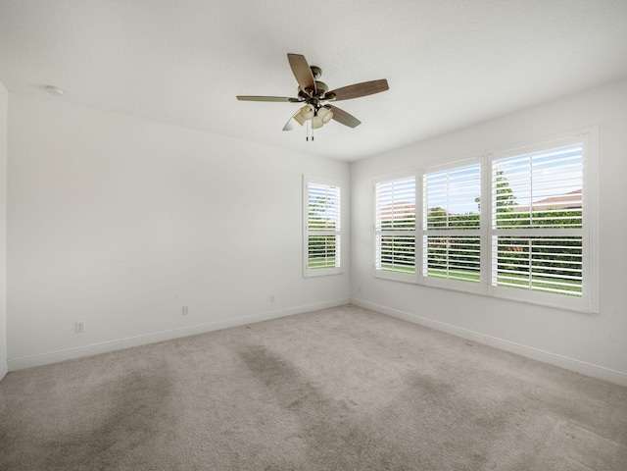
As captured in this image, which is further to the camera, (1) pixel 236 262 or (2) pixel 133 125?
(1) pixel 236 262

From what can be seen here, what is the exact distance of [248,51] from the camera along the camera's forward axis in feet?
7.09

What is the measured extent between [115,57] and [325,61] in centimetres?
167

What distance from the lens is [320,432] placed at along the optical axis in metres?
1.90

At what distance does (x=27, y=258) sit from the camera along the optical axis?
282 centimetres

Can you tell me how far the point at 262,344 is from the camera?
3.41 meters

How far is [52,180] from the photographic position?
2.92 meters

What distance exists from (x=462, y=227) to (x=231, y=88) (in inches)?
125

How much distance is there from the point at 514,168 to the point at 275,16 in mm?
2930

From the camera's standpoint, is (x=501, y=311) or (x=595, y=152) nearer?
(x=595, y=152)

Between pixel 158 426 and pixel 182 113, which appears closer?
pixel 158 426

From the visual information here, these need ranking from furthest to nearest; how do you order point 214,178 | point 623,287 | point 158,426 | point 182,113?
point 214,178 > point 182,113 > point 623,287 > point 158,426

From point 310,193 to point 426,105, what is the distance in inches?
91.6

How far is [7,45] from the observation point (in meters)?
2.08

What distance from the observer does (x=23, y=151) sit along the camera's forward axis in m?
2.80

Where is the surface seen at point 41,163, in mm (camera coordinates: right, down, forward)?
(-2767, -733, 2869)

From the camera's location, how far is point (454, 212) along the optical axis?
12.4 feet

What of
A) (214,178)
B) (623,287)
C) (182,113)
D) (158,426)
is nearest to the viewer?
(158,426)

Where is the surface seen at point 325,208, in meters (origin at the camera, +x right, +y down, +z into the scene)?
(0.22, -0.48, 5.05)

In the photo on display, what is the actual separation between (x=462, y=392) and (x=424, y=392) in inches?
13.0

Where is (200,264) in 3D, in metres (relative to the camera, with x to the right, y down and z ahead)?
(-1.53, 0.39, 3.82)

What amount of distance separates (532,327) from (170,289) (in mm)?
4245

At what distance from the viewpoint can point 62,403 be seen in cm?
222
